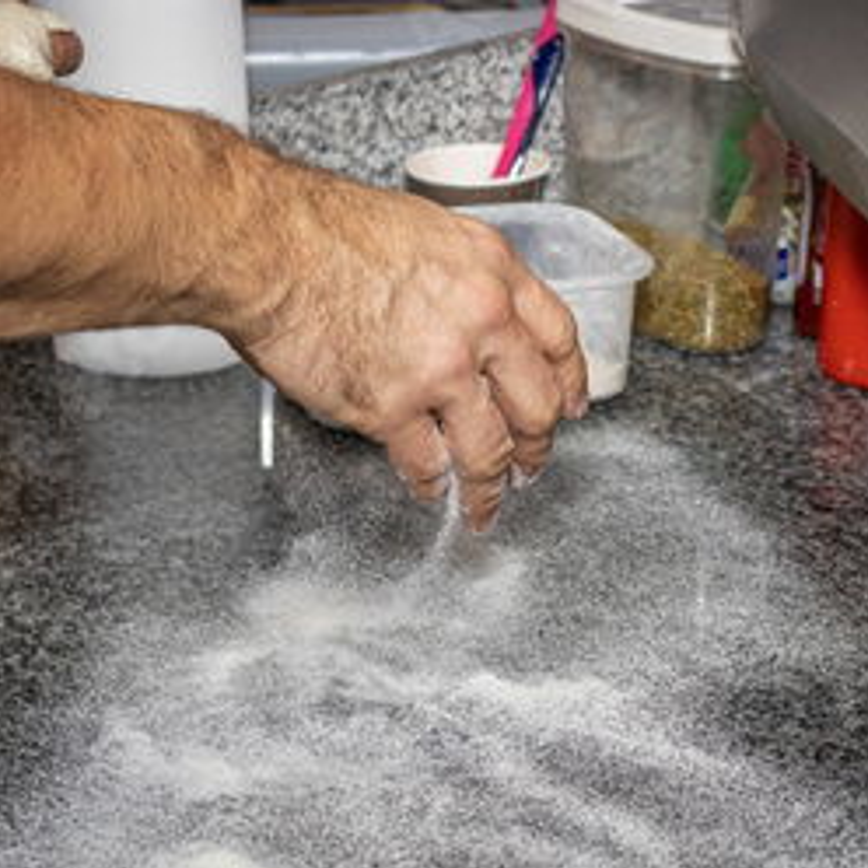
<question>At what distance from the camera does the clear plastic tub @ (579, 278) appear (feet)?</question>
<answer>Measured from the camera, the clear plastic tub @ (579, 278) is 4.1 feet away.</answer>
